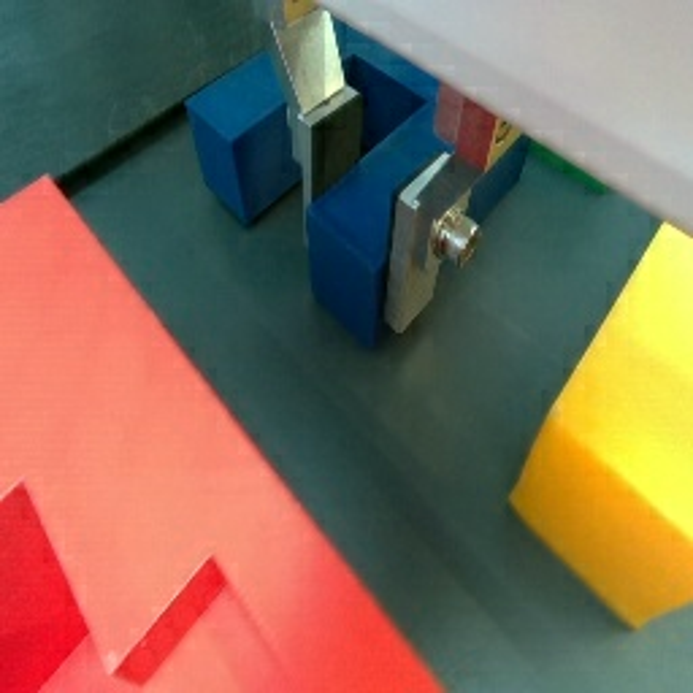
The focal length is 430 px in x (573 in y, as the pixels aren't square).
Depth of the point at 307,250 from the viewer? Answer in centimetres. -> 17.2 cm
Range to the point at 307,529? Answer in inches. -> 2.5 in
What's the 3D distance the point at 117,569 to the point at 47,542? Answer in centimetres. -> 2.8 cm
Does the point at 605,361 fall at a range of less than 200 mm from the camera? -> yes
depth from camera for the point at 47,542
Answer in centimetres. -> 8.0 cm
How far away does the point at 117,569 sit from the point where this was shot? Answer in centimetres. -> 6.3 cm
